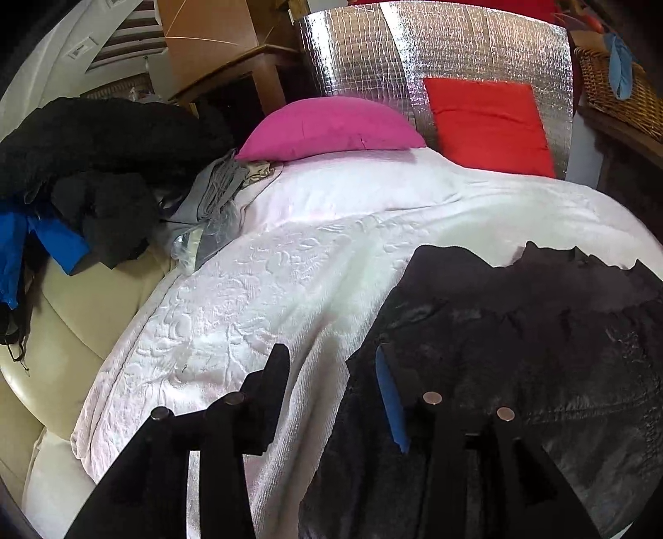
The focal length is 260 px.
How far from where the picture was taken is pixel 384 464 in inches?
4.54

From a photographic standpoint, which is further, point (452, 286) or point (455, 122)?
point (455, 122)

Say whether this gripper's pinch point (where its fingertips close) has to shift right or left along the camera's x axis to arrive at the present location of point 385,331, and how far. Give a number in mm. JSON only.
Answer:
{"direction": "right", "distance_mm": 43}

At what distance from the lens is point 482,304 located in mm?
197

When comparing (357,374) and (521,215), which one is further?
(521,215)

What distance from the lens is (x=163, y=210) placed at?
405mm

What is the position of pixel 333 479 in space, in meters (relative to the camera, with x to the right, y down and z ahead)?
(0.002, 0.109, 0.113)

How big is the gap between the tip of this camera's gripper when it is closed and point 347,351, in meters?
0.11

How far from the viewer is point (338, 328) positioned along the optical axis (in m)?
0.26

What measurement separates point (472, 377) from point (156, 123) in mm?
650

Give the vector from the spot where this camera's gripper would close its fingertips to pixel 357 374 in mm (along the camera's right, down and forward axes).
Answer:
(19, 27, 40)

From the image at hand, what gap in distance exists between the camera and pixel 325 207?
1.601 feet

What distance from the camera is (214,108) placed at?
1.904 feet

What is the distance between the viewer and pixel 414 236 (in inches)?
14.26

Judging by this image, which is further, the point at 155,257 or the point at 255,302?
the point at 155,257

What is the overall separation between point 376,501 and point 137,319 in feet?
1.60

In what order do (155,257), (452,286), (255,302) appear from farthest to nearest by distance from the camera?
1. (155,257)
2. (255,302)
3. (452,286)

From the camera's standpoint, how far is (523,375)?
0.13 metres

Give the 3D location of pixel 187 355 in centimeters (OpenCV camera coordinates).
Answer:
(-18.9, 9.3, 29.1)

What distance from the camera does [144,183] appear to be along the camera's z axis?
1.208 feet

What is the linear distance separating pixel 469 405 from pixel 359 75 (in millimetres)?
949

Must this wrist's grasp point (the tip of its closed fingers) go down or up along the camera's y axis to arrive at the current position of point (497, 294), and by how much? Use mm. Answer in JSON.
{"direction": "up", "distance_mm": 26}

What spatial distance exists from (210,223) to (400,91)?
2.453ft

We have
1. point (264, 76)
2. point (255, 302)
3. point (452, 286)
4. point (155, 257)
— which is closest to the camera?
point (452, 286)

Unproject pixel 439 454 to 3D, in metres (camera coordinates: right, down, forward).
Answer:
(0.028, 0.044, 0.051)

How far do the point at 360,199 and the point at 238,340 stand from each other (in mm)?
339

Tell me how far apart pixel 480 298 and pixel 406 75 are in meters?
0.83
